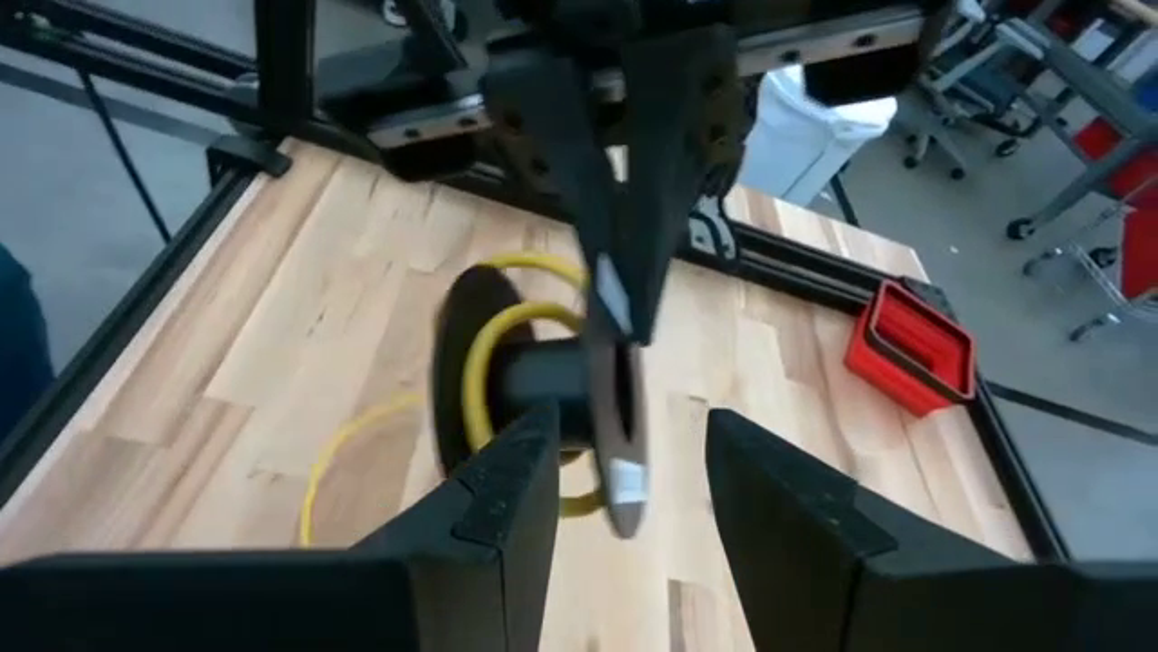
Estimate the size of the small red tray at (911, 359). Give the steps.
Physical size ≈ 12.1 cm
Edges: (860, 318), (972, 394)
Apparent size = sqrt((972 - 860)^2 + (394 - 318)^2) = 135 px
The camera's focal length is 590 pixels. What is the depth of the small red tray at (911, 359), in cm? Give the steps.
Depth = focal length * physical size / apparent size = 590 * 12.1 / 135 = 52.9 cm
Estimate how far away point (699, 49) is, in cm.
14.7
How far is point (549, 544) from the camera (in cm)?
9.3
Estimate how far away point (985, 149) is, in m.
3.743
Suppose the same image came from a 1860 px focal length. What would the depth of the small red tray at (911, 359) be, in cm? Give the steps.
Depth = focal length * physical size / apparent size = 1860 * 12.1 / 135 = 166.7 cm
